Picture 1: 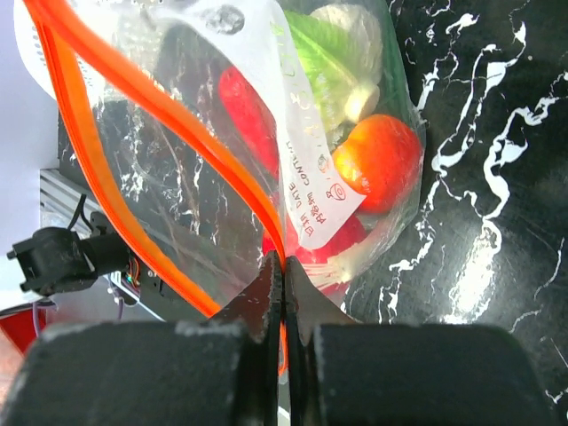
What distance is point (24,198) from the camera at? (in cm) 71.0 cm
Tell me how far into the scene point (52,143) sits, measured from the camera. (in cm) 68.2 cm
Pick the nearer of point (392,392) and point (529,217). point (392,392)
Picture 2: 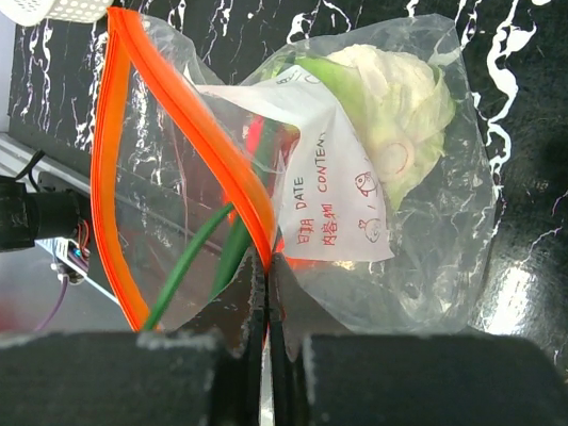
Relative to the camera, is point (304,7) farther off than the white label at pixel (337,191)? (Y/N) Y
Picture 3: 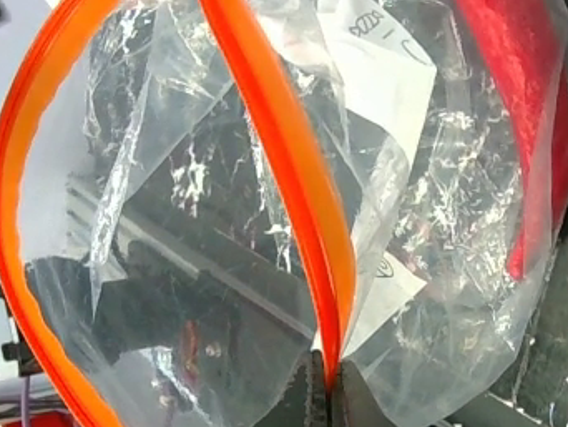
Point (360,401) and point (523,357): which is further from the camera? point (523,357)
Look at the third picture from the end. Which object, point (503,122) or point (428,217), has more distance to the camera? point (428,217)
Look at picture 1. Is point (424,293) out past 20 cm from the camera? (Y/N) Y
